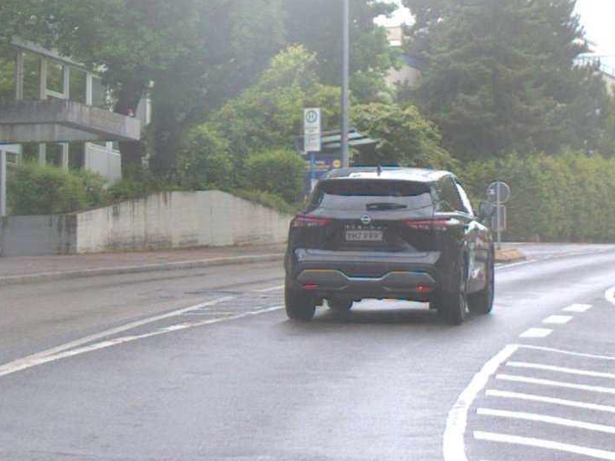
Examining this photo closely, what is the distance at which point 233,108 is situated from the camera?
6869 cm

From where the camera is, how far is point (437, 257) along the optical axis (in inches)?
1153

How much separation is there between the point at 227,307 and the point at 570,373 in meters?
10.0

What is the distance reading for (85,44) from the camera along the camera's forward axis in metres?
69.4

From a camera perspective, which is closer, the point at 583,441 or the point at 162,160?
the point at 583,441

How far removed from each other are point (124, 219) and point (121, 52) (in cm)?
731

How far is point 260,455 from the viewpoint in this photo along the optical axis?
15227 mm

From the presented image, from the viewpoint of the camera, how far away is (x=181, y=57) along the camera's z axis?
59.9m

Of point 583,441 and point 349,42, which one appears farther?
point 349,42

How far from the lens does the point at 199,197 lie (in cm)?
6451

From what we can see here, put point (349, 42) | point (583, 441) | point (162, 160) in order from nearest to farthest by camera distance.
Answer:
point (583, 441) → point (162, 160) → point (349, 42)

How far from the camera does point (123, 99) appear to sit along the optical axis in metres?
64.7

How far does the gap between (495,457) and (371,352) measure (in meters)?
8.93

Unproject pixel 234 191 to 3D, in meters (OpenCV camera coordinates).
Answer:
(-1.68, -0.89, 67.40)

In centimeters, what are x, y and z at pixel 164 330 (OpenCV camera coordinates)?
(-130, 91, 2673)

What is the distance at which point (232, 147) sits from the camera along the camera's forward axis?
256 ft

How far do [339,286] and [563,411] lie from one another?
1123cm

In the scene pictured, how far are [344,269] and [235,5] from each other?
3175 centimetres

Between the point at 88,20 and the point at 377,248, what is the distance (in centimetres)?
3230

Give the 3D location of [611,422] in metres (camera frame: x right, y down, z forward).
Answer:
(1.79, 1.12, 17.49)

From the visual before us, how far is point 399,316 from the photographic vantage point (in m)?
29.5

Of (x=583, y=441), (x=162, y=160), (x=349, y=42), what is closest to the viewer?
(x=583, y=441)
